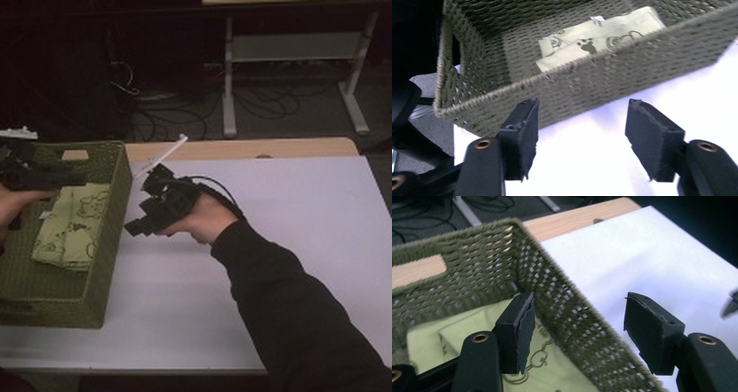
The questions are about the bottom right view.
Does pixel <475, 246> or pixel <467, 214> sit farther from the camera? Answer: pixel <467, 214>
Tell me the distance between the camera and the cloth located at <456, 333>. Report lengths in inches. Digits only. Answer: 8
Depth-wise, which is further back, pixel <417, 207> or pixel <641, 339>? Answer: pixel <417, 207>
